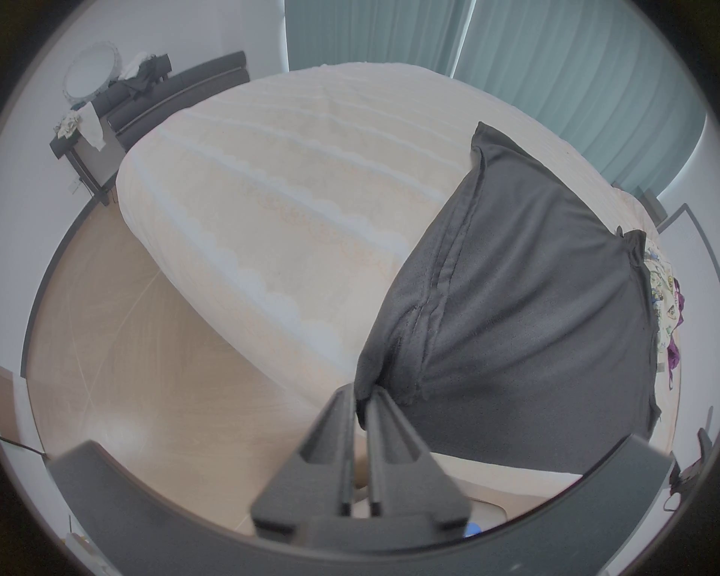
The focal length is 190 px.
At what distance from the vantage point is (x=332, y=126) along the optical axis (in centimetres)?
20.6

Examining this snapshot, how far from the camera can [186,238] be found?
12.8 centimetres

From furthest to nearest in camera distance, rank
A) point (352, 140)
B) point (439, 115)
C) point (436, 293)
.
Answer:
point (439, 115) → point (352, 140) → point (436, 293)

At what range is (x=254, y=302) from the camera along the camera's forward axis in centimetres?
11.2

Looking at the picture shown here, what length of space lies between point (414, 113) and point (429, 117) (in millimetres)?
27

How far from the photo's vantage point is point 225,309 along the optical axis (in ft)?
0.388

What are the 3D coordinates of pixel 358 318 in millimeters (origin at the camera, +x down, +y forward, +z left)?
(17, 110, 0)

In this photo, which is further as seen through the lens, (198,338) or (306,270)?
(198,338)

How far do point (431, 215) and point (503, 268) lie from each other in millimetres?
71

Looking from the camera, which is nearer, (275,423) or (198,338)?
(275,423)

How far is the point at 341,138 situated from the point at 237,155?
120 mm

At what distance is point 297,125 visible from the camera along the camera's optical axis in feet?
0.670

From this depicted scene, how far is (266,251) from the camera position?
12.3 centimetres

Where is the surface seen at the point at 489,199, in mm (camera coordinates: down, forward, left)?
(-86, 158, -128)

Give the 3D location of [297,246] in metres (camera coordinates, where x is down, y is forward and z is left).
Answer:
(-0.028, 0.126, 0.042)

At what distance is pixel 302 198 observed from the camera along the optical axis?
145 millimetres

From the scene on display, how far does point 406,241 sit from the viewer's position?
0.133 m

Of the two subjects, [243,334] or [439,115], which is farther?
[439,115]

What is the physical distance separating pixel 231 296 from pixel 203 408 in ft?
1.838

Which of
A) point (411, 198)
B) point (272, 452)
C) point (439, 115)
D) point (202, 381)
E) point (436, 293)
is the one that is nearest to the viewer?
point (436, 293)

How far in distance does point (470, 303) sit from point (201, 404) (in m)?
0.670

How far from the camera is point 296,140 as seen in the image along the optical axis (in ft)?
0.609

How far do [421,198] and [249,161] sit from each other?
7.01 inches
